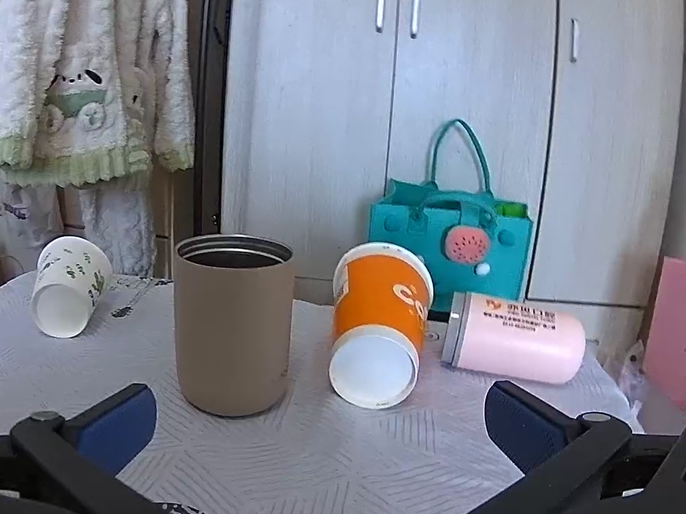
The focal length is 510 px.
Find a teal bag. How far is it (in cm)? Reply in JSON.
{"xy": [470, 241], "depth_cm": 83.9}
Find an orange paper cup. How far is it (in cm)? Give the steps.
Location: (382, 284)
Endpoints: (334, 323), (425, 328)
Apparent size = √((425 - 334)² + (328 - 323)²) = 91 px
Real size ≈ 6.4 cm
Distance = focal length · real size / apparent size = 510 · 6.4 / 91 = 35.9 cm
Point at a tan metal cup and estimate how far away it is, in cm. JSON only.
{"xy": [234, 284], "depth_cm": 27.5}
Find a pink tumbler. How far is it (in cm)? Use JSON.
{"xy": [501, 337], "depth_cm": 36.2}
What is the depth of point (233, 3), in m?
0.95
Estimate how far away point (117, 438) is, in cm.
10.1
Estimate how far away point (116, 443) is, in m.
0.10
